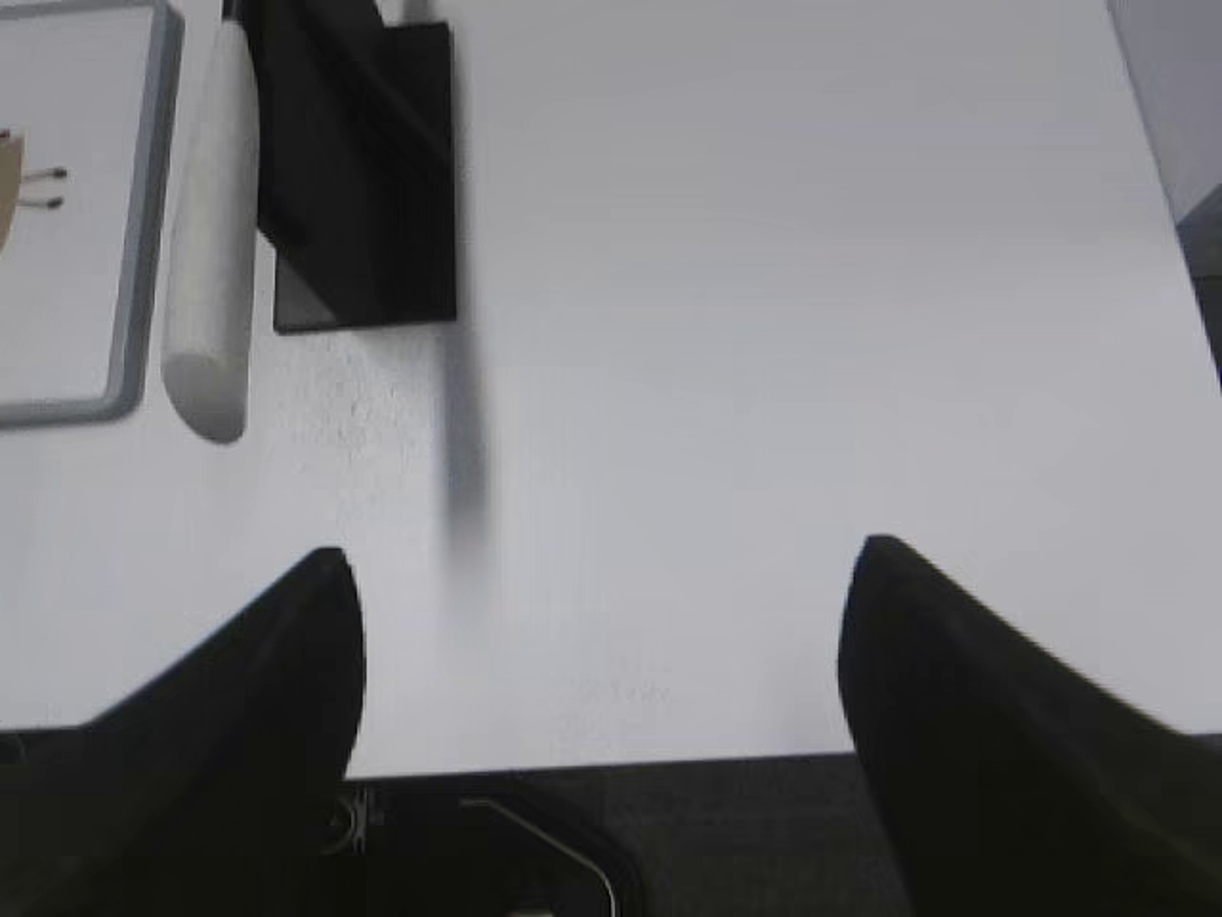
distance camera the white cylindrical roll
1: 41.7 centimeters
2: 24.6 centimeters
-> 2: 24.6 centimeters
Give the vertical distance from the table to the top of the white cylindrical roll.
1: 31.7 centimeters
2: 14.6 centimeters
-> 2: 14.6 centimeters
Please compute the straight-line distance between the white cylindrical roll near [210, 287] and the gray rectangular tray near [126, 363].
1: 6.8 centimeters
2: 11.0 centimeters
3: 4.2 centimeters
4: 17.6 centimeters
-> 4: 17.6 centimeters
